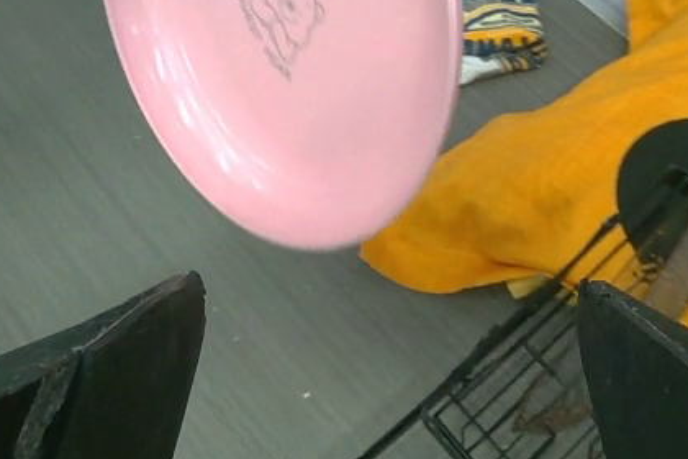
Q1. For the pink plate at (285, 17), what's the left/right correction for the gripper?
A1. 4.6 centimeters to the left.

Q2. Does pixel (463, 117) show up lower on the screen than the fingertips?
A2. No.

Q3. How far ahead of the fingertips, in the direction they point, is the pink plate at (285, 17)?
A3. 15.9 centimeters.

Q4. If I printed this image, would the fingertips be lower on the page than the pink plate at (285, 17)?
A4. Yes.

